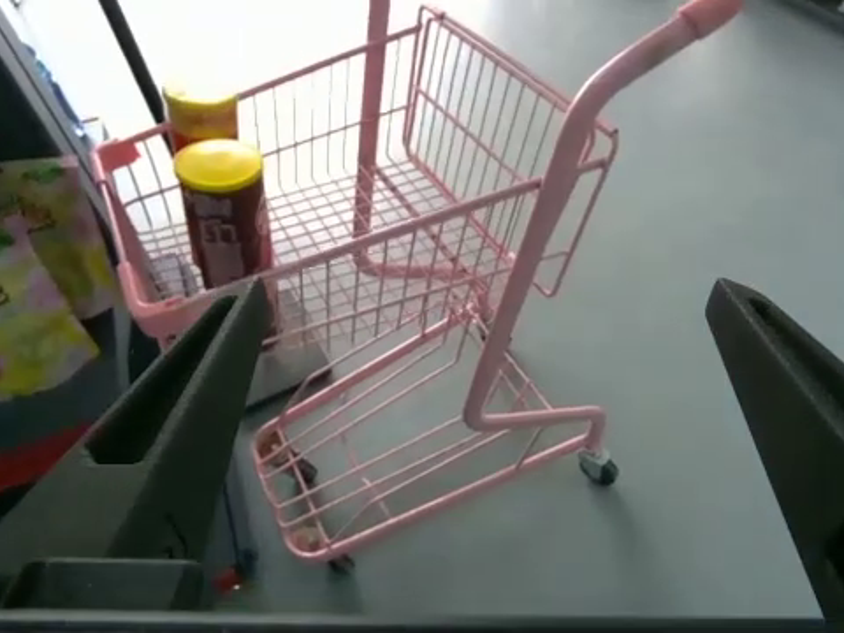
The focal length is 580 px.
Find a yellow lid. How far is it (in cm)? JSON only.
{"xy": [218, 166], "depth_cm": 45.6}
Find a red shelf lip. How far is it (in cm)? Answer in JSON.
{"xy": [18, 465], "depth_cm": 65.4}
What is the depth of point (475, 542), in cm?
108.5
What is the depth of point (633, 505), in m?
1.130
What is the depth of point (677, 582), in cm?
103.4
